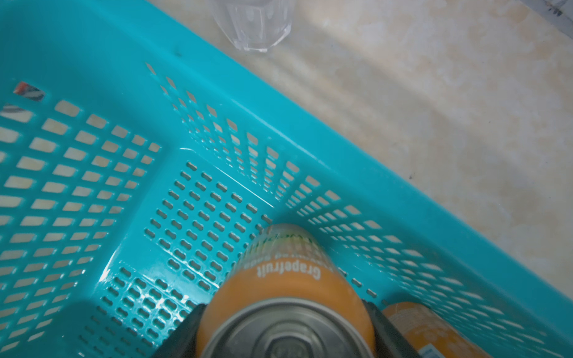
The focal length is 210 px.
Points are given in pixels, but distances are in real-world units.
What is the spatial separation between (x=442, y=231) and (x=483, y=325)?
0.300 feet

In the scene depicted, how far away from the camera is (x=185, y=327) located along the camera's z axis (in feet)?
0.216

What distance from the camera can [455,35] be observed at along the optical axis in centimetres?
18.3

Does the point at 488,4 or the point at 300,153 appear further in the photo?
the point at 488,4

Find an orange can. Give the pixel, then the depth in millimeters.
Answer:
(282, 277), 68 millimeters

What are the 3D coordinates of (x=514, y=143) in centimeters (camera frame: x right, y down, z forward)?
(19.4, -2.8, 17.9)

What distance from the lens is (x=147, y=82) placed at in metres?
0.106

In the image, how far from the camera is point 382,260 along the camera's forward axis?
0.134 meters

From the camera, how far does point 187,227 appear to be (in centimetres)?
17.2

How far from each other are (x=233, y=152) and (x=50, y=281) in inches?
5.91

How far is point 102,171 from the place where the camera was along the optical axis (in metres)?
0.133

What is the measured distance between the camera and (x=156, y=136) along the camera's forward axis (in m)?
0.155

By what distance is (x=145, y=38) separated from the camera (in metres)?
0.078

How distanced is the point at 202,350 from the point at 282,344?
0.080 ft

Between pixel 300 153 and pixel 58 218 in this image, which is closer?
pixel 300 153

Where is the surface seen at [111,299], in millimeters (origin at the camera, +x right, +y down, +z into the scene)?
(-147, 94, 170)

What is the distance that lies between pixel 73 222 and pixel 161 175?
0.198ft

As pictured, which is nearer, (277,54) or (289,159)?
(289,159)
